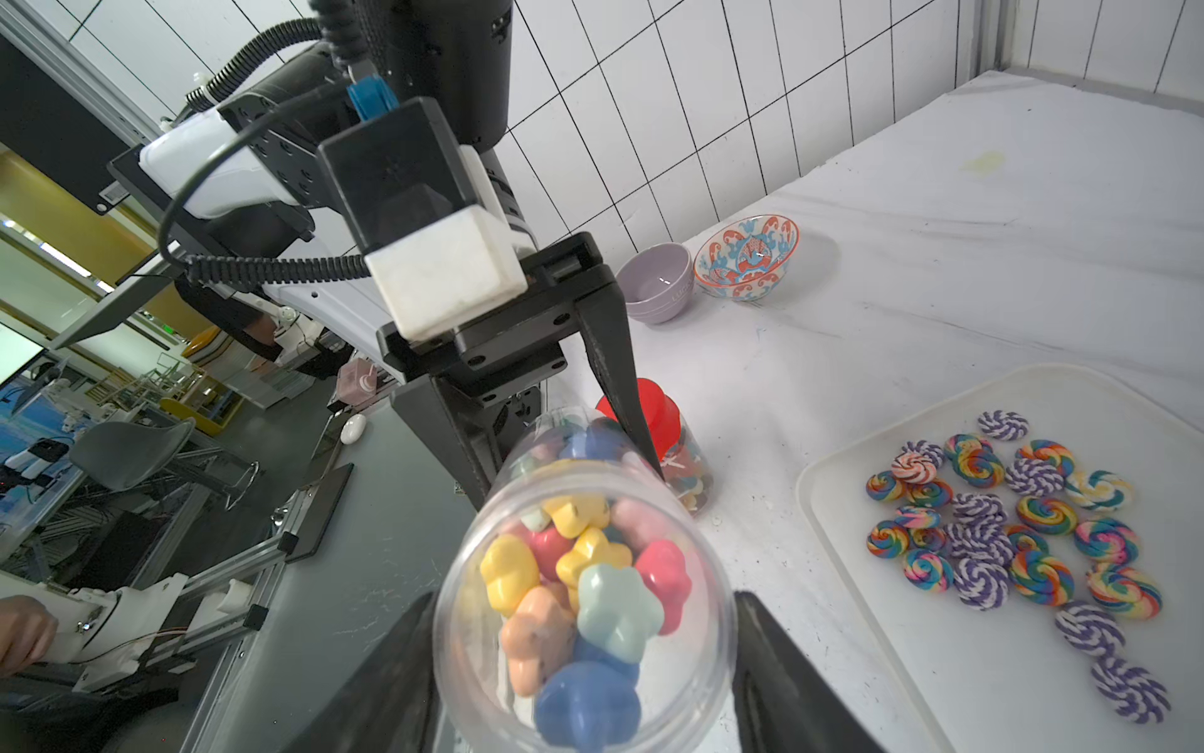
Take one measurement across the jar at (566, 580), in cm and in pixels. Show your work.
Physical size ~ 5.6 cm
Opposite edges: (444, 580), (727, 580)
Apparent size = 727 - 444 = 283 px
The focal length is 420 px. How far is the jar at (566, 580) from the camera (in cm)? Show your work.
Depth = focal length * physical size / apparent size = 420 * 5.6 / 283 = 8.3 cm
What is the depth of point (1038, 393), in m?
0.32
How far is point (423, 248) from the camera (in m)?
0.10
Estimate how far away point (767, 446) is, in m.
0.40
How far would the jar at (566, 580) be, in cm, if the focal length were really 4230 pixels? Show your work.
Depth = focal length * physical size / apparent size = 4230 * 5.6 / 283 = 83.7 cm
